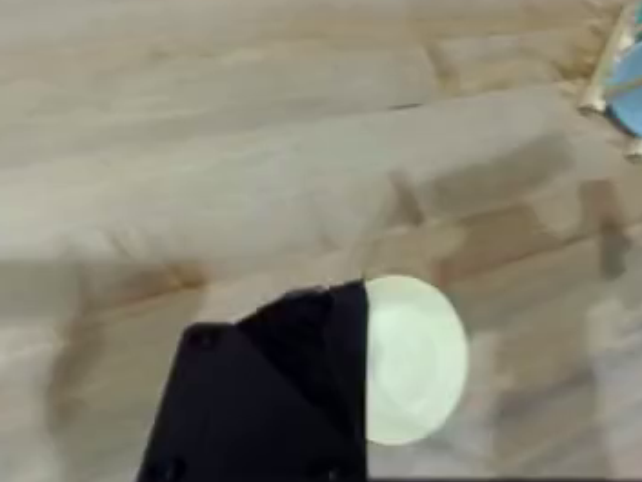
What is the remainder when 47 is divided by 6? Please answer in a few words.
The remainder is five.

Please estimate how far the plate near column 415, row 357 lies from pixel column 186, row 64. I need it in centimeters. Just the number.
25

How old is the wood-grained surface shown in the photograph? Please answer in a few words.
The photograph cannot reveal that.

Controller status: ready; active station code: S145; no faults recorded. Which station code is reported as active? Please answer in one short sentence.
The active station code is S145.

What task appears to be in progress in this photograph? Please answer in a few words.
Apparently handling a pale plate

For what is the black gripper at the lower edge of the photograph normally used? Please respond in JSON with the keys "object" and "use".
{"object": "black gripper", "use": "grasping and moving objects"}

